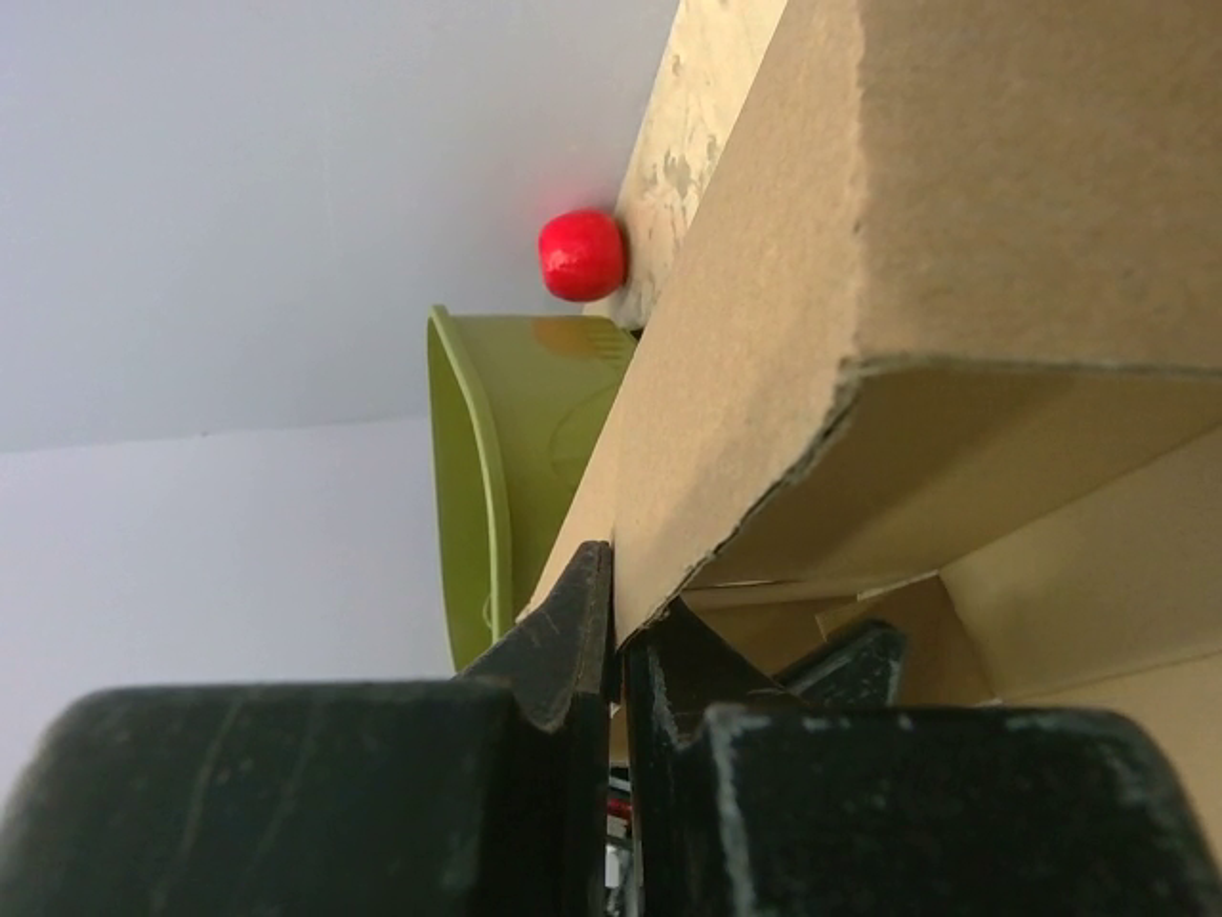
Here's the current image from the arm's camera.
1. How wide does the red ball seen at column 579, row 243 measure?
~69 mm
